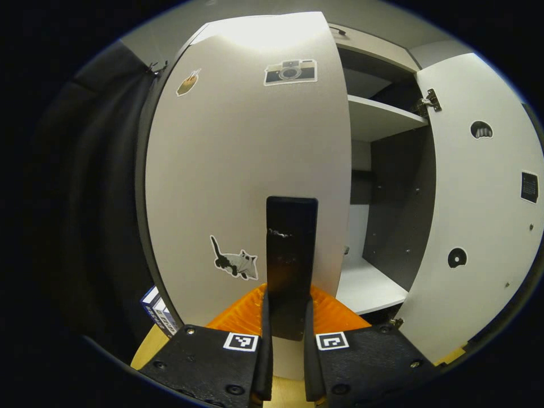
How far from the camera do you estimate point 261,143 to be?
0.147m

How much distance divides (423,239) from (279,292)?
358 mm

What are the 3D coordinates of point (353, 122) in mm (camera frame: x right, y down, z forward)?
(184, -216, 349)

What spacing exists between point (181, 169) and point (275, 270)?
0.162 meters

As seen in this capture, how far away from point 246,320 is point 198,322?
246 mm

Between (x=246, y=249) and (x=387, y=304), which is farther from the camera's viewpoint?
(x=387, y=304)

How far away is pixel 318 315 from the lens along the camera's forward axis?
86 mm

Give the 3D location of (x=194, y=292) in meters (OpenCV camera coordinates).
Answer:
(-0.113, 0.141, 0.212)

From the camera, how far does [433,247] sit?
24.0 centimetres

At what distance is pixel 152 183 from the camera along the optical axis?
8.07 inches

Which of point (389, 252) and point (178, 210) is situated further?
point (389, 252)

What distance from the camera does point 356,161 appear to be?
1.690ft

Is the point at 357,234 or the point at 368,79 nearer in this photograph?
the point at 368,79

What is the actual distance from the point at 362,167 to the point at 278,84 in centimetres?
47.6

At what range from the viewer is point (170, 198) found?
197 millimetres

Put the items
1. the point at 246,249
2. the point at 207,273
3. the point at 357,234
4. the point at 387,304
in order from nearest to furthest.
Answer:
the point at 246,249 → the point at 207,273 → the point at 387,304 → the point at 357,234

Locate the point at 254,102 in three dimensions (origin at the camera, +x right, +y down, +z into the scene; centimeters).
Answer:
(-1.8, -10.8, 14.5)

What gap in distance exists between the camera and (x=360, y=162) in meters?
0.515

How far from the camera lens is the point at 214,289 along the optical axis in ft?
0.642

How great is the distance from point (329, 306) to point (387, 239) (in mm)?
441

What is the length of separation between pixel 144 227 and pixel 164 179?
9.3cm

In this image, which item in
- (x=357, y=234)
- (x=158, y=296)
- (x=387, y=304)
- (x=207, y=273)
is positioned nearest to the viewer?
(x=207, y=273)

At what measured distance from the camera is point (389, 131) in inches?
13.88
